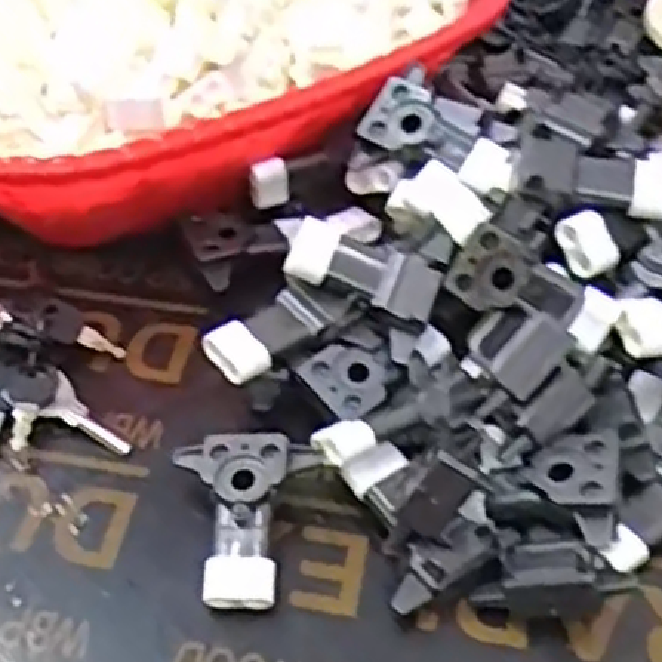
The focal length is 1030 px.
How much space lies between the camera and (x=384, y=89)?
48.7 centimetres

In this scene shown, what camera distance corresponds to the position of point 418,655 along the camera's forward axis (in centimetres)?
38.1

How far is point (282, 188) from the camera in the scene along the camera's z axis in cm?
51.9

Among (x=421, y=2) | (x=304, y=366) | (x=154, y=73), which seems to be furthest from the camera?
(x=421, y=2)

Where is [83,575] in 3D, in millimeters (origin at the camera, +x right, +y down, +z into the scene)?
(-96, 95, 395)

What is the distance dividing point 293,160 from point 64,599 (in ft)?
0.78

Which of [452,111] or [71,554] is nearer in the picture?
[71,554]

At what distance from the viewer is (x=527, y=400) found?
0.41 metres

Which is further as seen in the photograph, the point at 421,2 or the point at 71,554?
the point at 421,2

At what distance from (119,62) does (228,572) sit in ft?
0.81

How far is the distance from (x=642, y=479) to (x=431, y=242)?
130 millimetres

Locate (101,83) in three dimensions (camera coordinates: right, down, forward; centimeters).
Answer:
(-10.7, -11.5, 47.6)

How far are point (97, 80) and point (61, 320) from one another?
11.3cm

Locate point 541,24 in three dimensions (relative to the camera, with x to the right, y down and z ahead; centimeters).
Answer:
(13.3, -19.5, 67.7)

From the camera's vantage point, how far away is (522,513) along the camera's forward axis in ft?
1.31

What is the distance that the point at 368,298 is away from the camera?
44.1 cm

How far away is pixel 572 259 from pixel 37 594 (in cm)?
25.8

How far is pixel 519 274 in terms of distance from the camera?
42.8 cm

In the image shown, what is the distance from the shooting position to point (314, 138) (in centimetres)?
50.5

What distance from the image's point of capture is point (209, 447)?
1.326ft

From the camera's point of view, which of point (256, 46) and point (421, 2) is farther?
point (421, 2)

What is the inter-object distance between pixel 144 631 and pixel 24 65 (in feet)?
0.95

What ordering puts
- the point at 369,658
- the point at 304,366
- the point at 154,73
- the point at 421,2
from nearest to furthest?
the point at 369,658
the point at 304,366
the point at 154,73
the point at 421,2
